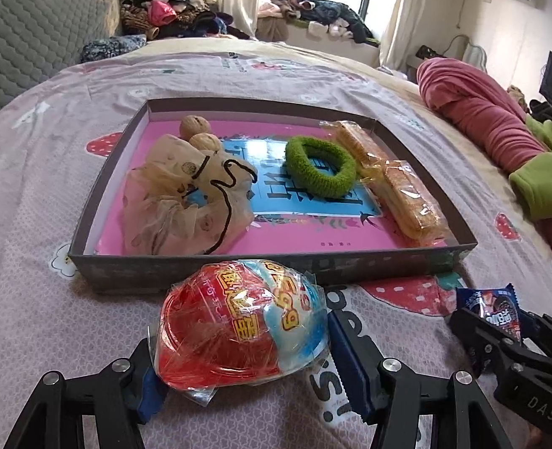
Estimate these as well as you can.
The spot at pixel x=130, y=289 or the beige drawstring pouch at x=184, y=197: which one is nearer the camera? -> the spot at pixel x=130, y=289
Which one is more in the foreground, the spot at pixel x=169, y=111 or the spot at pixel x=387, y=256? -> the spot at pixel x=387, y=256
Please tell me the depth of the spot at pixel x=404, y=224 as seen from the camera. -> 19.5 cm
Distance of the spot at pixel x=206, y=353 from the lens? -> 7.2 cm
